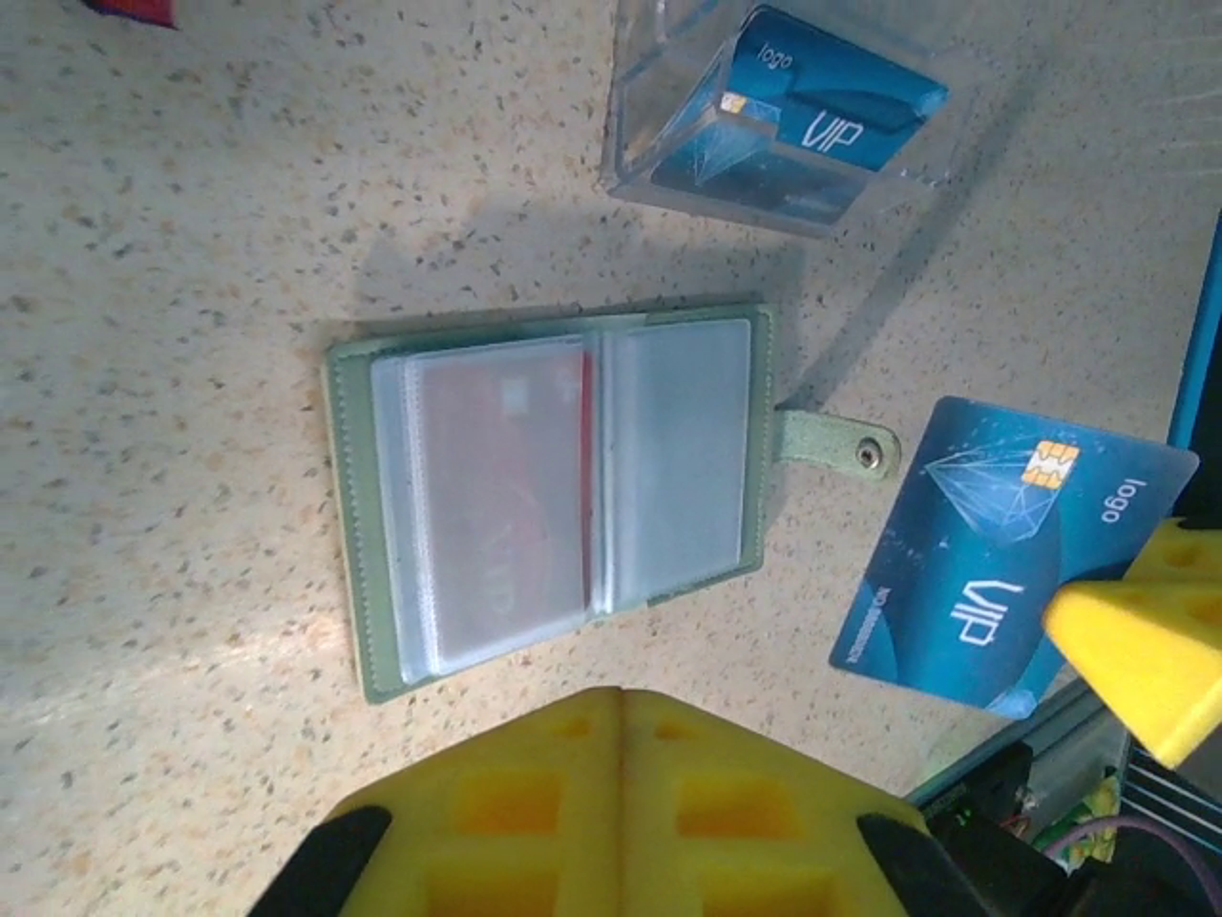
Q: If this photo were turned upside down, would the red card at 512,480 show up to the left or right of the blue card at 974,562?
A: Right
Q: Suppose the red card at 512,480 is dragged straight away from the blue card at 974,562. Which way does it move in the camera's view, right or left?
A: Left
